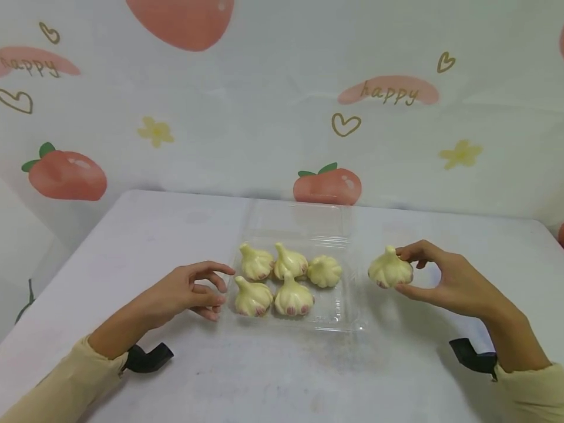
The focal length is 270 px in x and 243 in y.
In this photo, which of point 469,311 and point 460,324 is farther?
point 460,324

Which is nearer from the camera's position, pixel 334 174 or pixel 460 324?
pixel 460 324

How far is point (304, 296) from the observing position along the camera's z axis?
425 mm

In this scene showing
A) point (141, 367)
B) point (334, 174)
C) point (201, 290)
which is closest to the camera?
point (141, 367)

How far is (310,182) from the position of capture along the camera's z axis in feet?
2.037

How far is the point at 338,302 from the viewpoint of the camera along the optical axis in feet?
1.558

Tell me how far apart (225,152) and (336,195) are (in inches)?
10.70

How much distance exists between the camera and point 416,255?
39.8 cm

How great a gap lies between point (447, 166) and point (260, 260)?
42.2cm

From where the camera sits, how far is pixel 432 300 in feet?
1.192

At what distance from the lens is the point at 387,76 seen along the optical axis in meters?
0.436

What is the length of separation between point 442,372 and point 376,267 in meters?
0.191

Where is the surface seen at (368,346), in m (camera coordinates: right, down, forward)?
(0.133, 0.230, 0.420)

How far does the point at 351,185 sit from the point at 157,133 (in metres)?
0.426

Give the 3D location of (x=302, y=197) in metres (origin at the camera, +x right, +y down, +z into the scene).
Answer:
(0.049, -0.036, 0.649)

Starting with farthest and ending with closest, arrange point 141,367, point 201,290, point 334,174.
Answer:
point 334,174
point 201,290
point 141,367

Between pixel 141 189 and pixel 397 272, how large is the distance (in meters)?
0.615

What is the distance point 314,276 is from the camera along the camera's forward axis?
18.48 inches

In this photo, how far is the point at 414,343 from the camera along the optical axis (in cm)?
42.6

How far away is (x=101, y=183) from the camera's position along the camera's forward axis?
0.657 metres

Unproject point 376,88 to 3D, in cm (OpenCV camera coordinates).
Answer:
(15.4, -22.3, 44.7)

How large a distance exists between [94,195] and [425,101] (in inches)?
29.47
